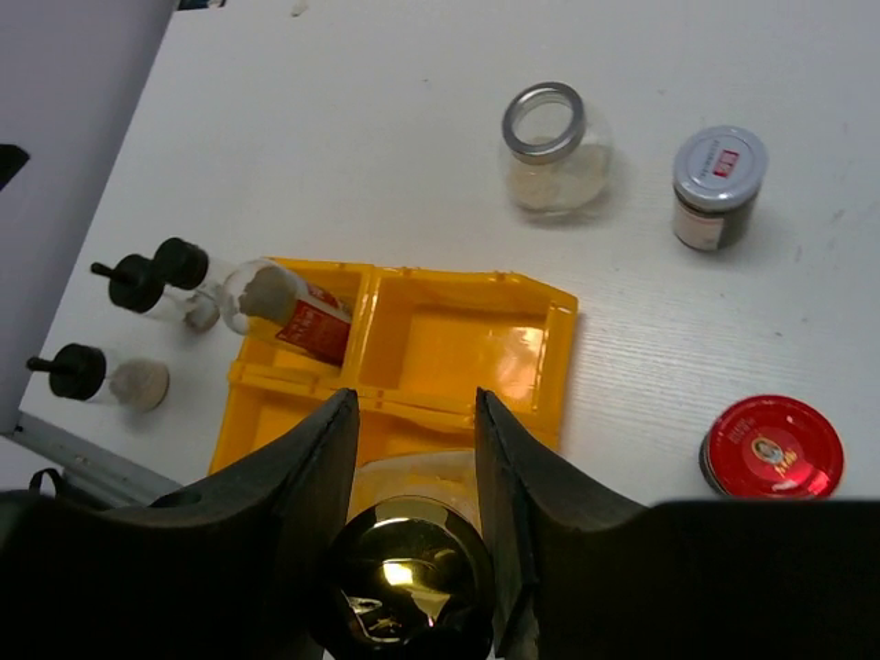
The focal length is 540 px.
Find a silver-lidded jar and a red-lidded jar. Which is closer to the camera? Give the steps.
Silver-lidded jar: pixel (719, 168), depth ≈ 38.6 cm
Red-lidded jar: pixel (772, 447), depth ≈ 30.0 cm
Comparison: 30.0 < 38.6
Answer: red-lidded jar
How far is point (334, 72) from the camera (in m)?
0.689
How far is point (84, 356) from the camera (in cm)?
58.4
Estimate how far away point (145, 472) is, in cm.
65.3
